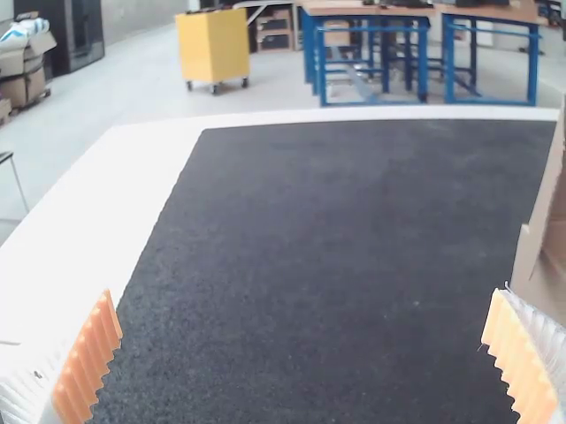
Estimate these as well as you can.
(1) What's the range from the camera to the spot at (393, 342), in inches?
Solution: 15.4
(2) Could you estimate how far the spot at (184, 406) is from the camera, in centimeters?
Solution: 33.2
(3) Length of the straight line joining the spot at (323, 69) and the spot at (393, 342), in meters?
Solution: 2.867
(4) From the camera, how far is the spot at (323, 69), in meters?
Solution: 3.045
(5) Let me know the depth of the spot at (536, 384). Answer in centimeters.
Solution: 9.1
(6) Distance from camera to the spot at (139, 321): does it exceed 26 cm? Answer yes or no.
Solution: yes
